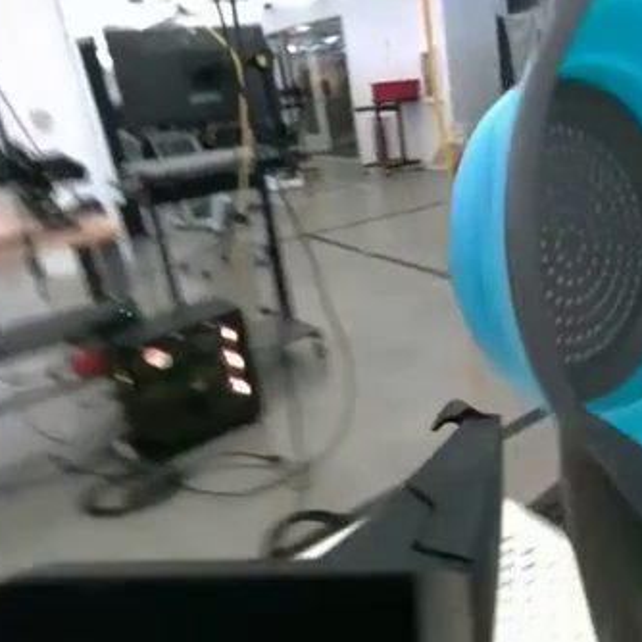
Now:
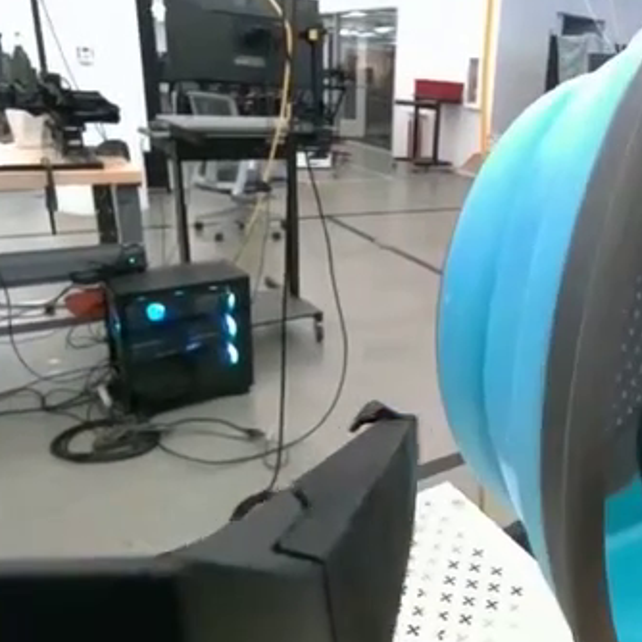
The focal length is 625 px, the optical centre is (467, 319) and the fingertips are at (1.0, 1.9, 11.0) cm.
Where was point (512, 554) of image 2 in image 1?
[539, 533]
